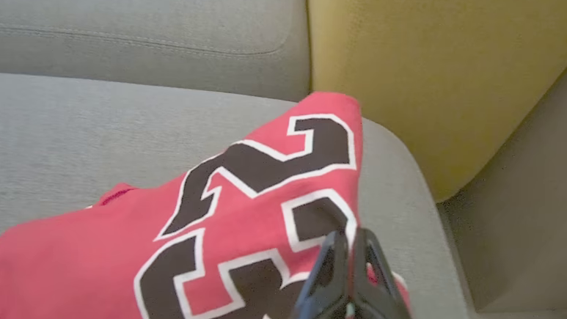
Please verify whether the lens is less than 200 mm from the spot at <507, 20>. Nope
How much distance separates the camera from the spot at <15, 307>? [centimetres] 17.7
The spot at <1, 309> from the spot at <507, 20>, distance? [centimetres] 45.6
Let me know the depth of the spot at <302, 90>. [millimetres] 523
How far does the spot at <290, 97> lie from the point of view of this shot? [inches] 20.2
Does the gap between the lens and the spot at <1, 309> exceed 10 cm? Yep
